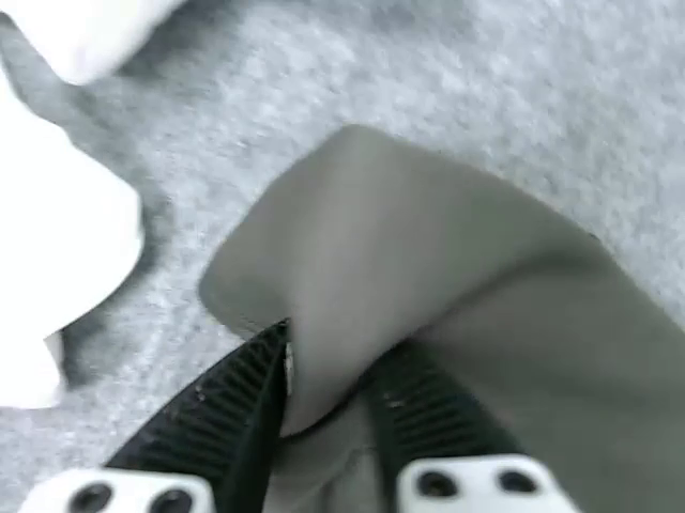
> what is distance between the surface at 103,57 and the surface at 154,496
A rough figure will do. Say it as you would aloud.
thirteen centimetres
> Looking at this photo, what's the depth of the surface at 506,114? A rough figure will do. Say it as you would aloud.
nineteen centimetres
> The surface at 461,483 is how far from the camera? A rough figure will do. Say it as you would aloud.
seven centimetres
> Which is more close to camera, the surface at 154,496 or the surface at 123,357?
the surface at 154,496
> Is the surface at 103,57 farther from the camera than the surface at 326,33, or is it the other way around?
the surface at 326,33
